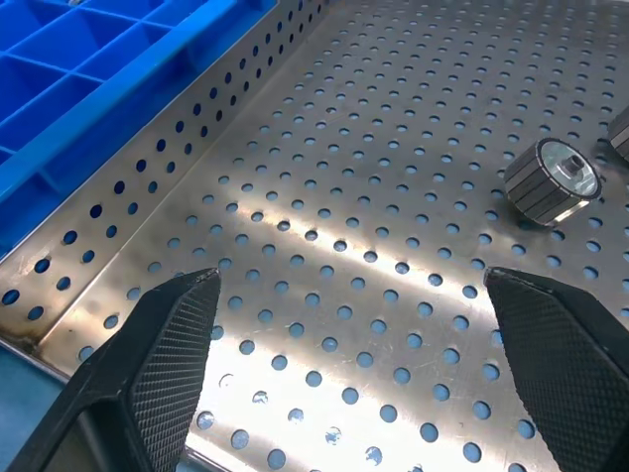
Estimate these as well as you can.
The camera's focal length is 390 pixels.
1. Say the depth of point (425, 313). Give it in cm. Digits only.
17.8
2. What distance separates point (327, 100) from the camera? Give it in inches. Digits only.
10.4
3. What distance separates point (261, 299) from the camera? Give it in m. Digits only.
0.182
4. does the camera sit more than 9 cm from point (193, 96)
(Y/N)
Y
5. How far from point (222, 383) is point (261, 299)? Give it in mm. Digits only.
40
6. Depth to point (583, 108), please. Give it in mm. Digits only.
255
